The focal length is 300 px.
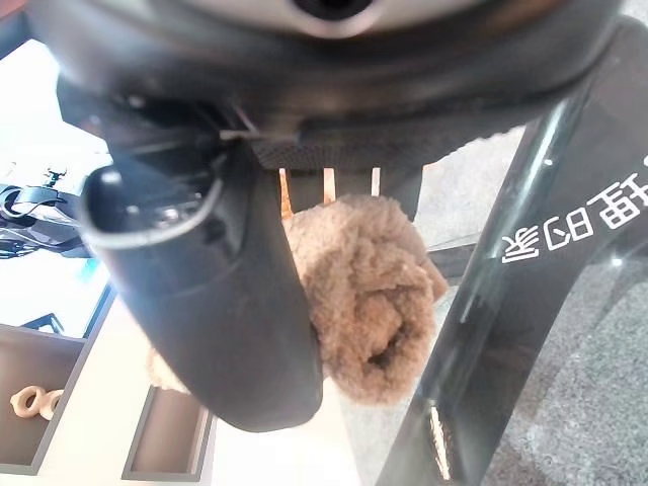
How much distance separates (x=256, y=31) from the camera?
41 millimetres

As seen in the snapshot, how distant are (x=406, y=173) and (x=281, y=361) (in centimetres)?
6.4

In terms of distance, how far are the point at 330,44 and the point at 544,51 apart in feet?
0.100

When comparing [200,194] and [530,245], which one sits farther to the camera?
[530,245]

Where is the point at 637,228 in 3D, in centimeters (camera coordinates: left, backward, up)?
(-16.2, -15.5, 1.3)

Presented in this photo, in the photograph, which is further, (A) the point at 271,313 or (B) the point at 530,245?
(B) the point at 530,245

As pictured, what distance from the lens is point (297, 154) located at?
6.2 cm

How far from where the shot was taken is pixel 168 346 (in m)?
0.061

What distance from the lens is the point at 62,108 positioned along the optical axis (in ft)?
0.165

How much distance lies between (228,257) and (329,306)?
0.096 feet

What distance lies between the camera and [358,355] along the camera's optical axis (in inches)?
3.01

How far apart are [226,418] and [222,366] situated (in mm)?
21

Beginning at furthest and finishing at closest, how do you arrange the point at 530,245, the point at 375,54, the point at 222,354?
1. the point at 530,245
2. the point at 222,354
3. the point at 375,54

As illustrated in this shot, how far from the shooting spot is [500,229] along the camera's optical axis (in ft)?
0.731

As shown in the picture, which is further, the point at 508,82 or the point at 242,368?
the point at 242,368

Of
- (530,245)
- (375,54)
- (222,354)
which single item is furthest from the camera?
(530,245)

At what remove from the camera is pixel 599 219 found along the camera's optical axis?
17.1cm

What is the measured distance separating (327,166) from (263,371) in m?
0.049

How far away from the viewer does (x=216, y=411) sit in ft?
0.251

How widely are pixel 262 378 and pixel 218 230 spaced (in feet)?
0.126

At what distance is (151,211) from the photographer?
0.052m

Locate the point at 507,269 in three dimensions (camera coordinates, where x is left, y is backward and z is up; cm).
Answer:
(-12.8, -21.0, -1.1)

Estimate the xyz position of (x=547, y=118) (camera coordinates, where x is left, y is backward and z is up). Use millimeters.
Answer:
(-166, -224, 100)
